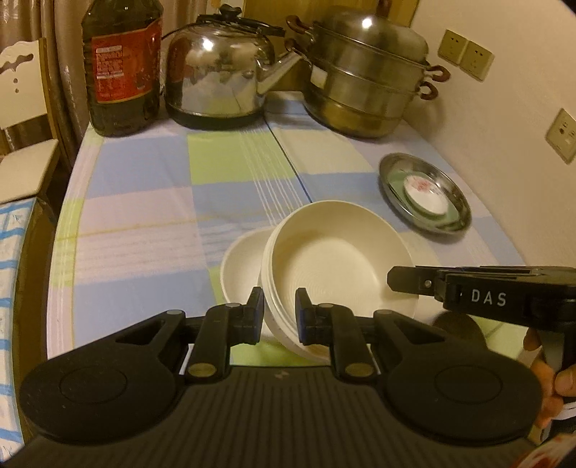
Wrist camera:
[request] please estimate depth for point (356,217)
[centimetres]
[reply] 20.4
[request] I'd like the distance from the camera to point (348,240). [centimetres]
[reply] 21.6
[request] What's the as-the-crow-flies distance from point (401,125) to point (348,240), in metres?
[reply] 0.645
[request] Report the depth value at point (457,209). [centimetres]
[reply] 45.6
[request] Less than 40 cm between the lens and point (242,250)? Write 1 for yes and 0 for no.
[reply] 1
